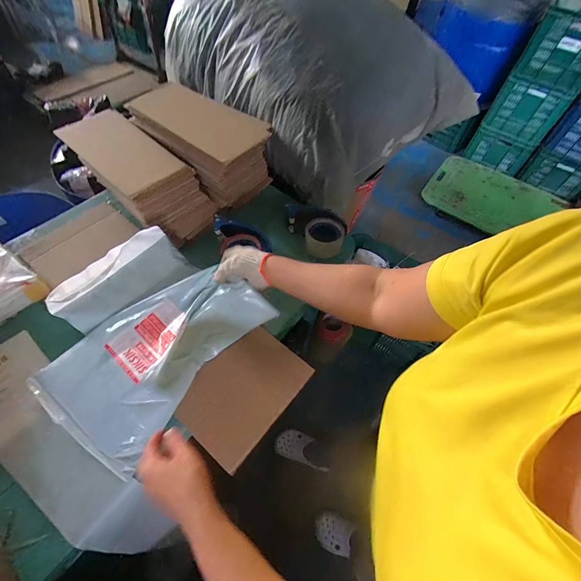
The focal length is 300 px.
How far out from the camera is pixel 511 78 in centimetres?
146.9

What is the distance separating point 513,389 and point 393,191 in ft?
4.994

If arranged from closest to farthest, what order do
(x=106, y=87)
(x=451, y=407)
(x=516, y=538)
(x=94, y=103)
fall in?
1. (x=516, y=538)
2. (x=451, y=407)
3. (x=94, y=103)
4. (x=106, y=87)

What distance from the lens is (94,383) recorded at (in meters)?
0.469

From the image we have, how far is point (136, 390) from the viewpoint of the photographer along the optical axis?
1.505ft

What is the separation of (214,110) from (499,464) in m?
0.784

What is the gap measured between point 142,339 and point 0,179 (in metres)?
1.774

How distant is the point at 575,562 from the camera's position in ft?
0.454

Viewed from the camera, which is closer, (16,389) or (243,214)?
(16,389)

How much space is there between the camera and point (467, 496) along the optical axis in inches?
7.71

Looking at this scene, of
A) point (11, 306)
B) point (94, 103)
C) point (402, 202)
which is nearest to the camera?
point (11, 306)

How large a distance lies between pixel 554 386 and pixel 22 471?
0.645m

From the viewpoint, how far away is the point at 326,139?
75.5cm

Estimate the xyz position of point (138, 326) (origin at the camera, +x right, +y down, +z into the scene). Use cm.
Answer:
(-25.6, 6.0, 51.2)

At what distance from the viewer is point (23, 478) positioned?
0.445m

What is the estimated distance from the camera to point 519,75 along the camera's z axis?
4.714ft

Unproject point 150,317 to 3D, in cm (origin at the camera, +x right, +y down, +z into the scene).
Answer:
(-23.9, 4.5, 52.1)

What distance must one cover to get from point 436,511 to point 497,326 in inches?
5.22

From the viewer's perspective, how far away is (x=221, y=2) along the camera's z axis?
0.680 metres

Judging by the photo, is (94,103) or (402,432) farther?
(94,103)

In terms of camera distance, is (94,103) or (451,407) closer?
(451,407)

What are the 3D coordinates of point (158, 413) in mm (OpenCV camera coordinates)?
(-205, 189, 471)

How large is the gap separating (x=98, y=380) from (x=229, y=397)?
0.209 meters
